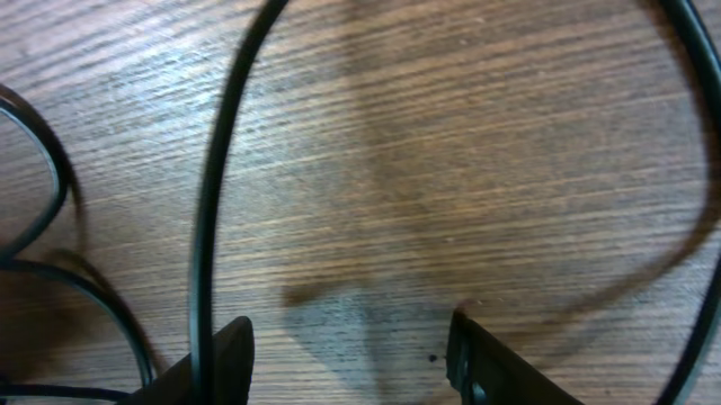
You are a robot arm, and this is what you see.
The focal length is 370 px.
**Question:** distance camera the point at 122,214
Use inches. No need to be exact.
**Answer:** From where the picture was taken, the point at 122,214 is about 4 inches away.

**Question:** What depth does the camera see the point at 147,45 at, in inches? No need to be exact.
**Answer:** Relative to the camera, the point at 147,45 sits at a depth of 4 inches.

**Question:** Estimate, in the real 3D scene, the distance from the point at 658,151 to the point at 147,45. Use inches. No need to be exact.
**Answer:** A straight line from the point at 658,151 to the point at 147,45 would be 5 inches long.

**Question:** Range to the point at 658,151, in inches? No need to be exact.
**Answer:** The depth of the point at 658,151 is 3 inches.

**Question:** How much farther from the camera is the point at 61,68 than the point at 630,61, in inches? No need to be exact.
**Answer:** The offset in depth of the point at 61,68 relative to the point at 630,61 is 1 inch.

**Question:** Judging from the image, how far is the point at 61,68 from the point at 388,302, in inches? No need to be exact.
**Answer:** Measured point to point, the point at 61,68 and the point at 388,302 are 4 inches apart.

